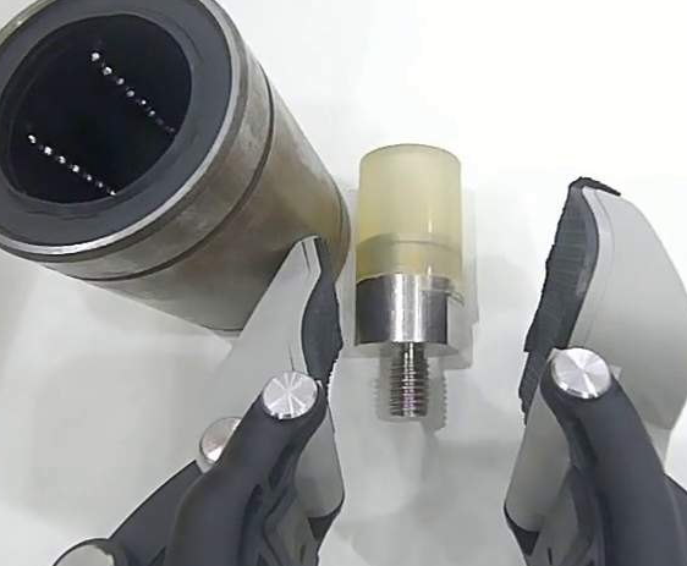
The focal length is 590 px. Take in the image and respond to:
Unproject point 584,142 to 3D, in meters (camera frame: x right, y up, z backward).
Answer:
(0.059, 0.032, -0.138)

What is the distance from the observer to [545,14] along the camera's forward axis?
0.147 meters

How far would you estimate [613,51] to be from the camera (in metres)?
0.140

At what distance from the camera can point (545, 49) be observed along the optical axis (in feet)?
0.476

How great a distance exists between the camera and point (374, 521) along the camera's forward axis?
14.0 centimetres

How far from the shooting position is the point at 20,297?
0.167 meters

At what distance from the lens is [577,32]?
0.144 m

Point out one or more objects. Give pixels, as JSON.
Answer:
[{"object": "metal cylinder bearing", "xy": [139, 148]}]

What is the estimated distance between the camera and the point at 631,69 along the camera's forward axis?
13.9cm

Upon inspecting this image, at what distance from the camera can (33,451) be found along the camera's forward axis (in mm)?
157

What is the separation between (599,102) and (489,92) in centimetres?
2.8

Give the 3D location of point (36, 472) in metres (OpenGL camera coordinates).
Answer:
(-0.071, -0.045, -0.156)
